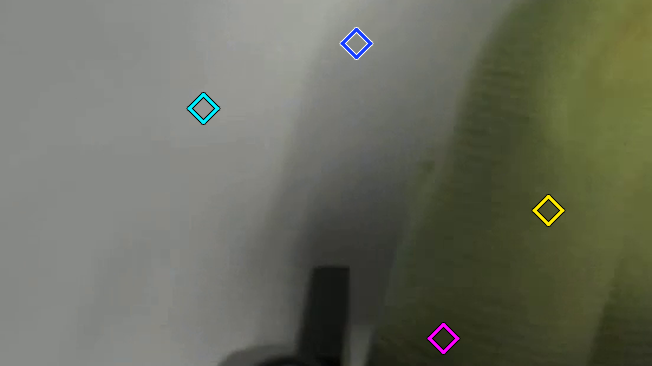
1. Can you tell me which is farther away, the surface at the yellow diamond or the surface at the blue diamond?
It would be the surface at the blue diamond.
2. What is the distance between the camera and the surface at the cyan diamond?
Looks like 17.1 centimeters.
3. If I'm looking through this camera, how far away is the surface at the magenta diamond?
Close to 13.1 centimeters.
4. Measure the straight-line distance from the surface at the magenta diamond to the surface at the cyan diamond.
I get 7.0 centimeters.
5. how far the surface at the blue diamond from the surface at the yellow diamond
Looks like 5.7 centimeters.
